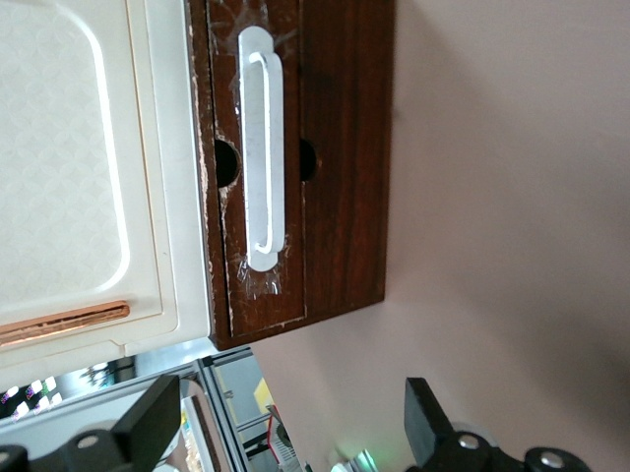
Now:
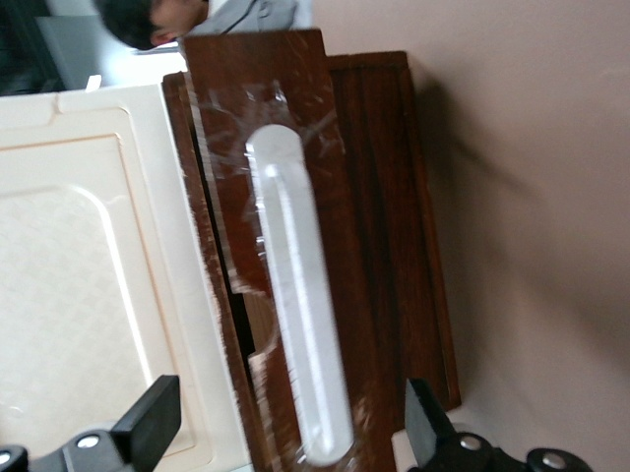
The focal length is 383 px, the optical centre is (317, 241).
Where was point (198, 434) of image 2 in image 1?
[166, 301]
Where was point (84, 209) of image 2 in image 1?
[74, 40]
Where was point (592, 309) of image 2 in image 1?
[517, 200]
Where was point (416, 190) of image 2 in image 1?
[383, 108]
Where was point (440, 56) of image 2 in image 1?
out of view
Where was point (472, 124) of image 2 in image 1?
[449, 53]
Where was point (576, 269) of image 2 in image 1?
[512, 171]
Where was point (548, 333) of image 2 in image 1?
[479, 223]
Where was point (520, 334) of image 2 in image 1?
[453, 228]
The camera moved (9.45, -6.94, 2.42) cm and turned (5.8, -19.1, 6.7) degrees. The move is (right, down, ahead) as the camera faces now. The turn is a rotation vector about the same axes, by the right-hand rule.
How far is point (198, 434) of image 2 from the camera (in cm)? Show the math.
In image 1: (166, 301)
Lens distortion: small
With the camera's turn undone = (166, 301) rotated by (-5.8, 19.1, -6.7) degrees = (309, 346)
Disparity in x = 309 - 198 = 111 px
Pixels from centre = 309 - 317 = -8 px
Depth = (focal length * move right - pixels from centre * move ahead) / disparity = (383 * 9.45 - (-8) * 2.42) / 111 = (3619.35 - (-19.36)) / 111 = 3638.71 / 111 = 32.8 cm
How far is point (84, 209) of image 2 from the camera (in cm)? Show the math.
In image 1: (74, 40)
Lens distortion: small
With the camera's turn undone = (74, 40) rotated by (-5.8, 19.1, -6.7) degrees = (217, 128)
Disparity in x = 217 - 84 = 133 px
Pixels from centre = 217 - 317 = -100 px
Depth = (focal length * move right - pixels from centre * move ahead) / disparity = (383 * 9.45 - (-100) * 2.42) / 133 = (3619.35 - (-242)) / 133 = 3861.35 / 133 = 29.0 cm
